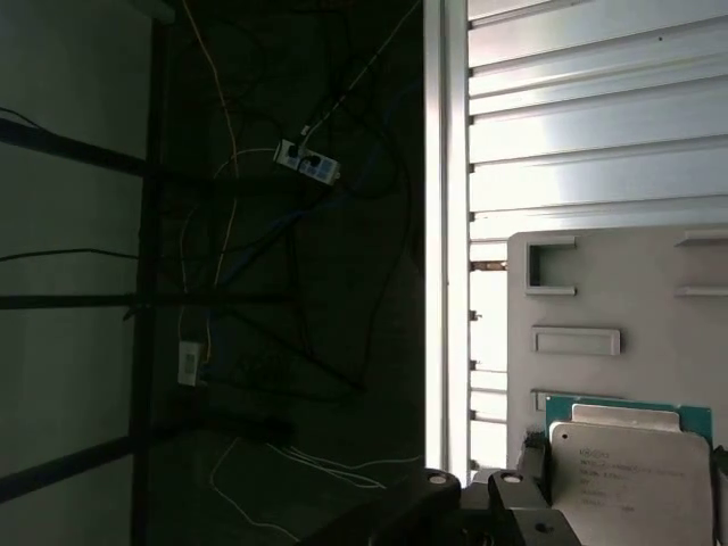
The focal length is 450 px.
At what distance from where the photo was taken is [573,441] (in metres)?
0.134

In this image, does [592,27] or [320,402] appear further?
[320,402]

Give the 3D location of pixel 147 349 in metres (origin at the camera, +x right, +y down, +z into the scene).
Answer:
(-0.743, 0.235, 1.552)

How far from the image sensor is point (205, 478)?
1.447 metres

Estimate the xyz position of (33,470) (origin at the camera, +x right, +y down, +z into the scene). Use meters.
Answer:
(-0.904, 0.519, 1.228)

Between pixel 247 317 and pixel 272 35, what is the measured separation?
2.893ft

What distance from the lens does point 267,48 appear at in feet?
4.595

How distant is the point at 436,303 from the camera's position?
34.3 cm

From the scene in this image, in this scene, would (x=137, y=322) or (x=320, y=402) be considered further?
(x=137, y=322)

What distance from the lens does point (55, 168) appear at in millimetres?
1255

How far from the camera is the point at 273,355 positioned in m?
1.347

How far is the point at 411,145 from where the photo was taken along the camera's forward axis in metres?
1.203

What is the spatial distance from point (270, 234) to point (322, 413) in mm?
550

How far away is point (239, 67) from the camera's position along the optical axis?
1445 millimetres

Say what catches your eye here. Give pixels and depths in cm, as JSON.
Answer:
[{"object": "cpu", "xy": [631, 484], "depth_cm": 12.6}]

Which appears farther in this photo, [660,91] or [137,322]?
[137,322]

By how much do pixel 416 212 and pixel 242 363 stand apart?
2.304ft

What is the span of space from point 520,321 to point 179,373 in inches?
55.23
